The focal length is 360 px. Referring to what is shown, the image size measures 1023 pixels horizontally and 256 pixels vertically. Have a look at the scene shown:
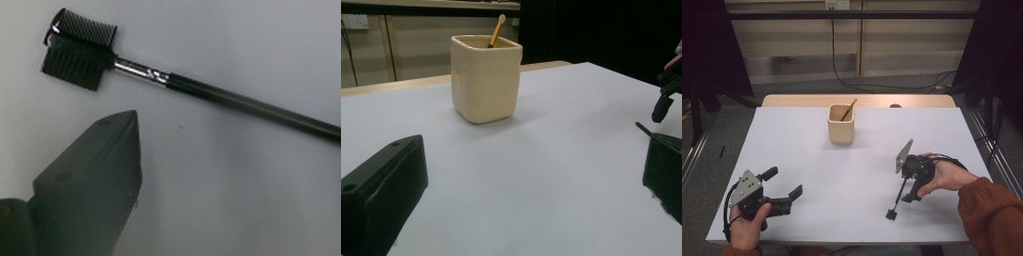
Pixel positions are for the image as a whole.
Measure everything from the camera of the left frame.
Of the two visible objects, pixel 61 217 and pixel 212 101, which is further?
pixel 212 101

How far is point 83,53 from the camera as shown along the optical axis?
13.8 cm

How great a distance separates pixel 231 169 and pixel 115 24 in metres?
0.070

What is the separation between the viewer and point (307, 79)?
0.121 metres

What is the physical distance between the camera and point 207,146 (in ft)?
0.439

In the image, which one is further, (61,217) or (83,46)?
(83,46)

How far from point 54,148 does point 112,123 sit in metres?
0.064

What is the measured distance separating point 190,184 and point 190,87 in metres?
0.037

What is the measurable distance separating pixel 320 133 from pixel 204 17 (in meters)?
0.060

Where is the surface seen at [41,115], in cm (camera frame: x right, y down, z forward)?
(-4.9, -0.5, 15.0)

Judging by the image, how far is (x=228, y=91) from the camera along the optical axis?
12.9 centimetres

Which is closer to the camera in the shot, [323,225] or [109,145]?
[109,145]

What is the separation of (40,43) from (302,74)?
0.101m

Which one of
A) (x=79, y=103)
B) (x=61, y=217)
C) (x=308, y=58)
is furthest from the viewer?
(x=79, y=103)

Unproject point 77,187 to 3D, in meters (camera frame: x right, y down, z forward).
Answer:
(-0.016, 0.011, 0.069)

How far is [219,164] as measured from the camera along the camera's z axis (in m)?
0.133

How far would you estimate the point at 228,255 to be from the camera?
0.136 meters

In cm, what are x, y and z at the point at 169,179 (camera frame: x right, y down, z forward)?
(0.0, 2.0, 13.9)

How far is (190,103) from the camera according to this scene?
0.438 feet

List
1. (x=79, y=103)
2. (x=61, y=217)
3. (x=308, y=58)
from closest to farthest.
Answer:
1. (x=61, y=217)
2. (x=308, y=58)
3. (x=79, y=103)

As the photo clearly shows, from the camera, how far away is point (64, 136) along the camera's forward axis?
0.148m

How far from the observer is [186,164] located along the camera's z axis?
137 mm

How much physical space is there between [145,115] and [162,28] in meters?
0.033
